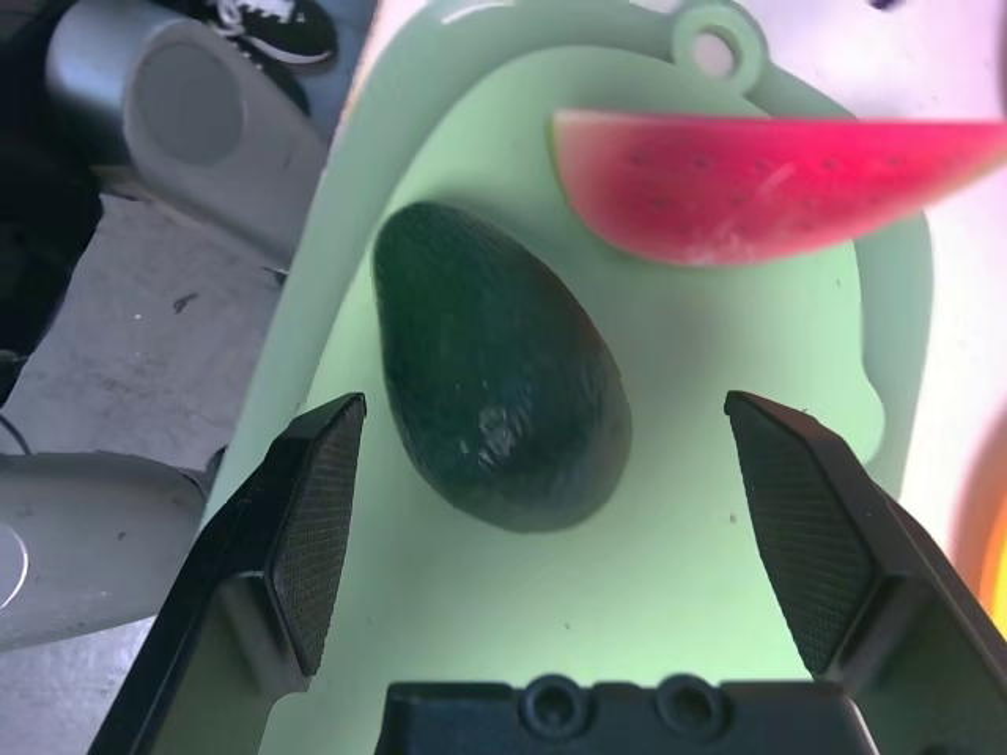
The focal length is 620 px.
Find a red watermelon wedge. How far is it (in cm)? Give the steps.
Location: (680, 189)
Opposite edges: (563, 186), (944, 196)
Span in the image = √((944 - 563)² + (196 - 186)²) = 381 px
Actual span ≈ 10.1 cm
Distance from the camera = focal length × actual span / span in the image = 620 × 10.1 / 381 = 16.4 cm
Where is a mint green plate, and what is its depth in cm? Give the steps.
Location: (652, 590)
Opposite edges: (255, 376), (919, 376)
Span in the image = 919 - 255 = 664 px
Actual span ≈ 21.3 cm
Distance from the camera = focal length × actual span / span in the image = 620 × 21.3 / 664 = 19.9 cm
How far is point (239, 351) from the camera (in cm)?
92.5
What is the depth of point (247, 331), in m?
0.929
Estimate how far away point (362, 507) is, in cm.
18.0
